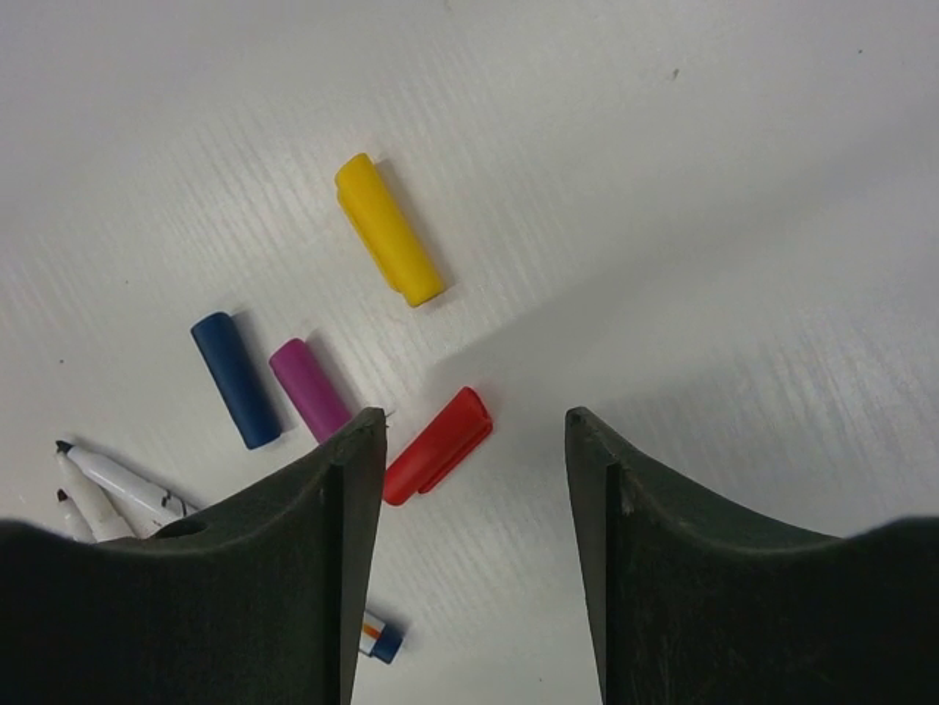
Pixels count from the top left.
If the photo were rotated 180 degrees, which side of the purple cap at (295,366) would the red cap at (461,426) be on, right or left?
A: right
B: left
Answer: B
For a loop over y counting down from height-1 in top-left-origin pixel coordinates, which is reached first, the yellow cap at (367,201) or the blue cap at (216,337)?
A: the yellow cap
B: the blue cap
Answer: B
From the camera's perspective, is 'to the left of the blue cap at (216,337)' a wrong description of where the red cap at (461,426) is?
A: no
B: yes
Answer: B
